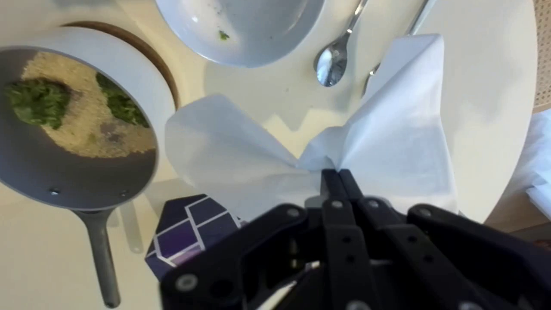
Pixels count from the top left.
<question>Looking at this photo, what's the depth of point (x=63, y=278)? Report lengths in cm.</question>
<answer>about 63.6 centimeters</answer>
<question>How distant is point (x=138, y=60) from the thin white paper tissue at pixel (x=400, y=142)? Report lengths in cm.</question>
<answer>about 29.7 centimeters</answer>
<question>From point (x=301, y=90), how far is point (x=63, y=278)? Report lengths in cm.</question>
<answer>about 60.6 centimeters</answer>
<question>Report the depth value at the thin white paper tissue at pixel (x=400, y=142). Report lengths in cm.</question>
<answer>about 17.5 centimeters</answer>
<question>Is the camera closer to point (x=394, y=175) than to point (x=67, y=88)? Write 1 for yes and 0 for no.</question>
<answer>1</answer>
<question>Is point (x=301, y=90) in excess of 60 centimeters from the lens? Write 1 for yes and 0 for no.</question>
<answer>0</answer>
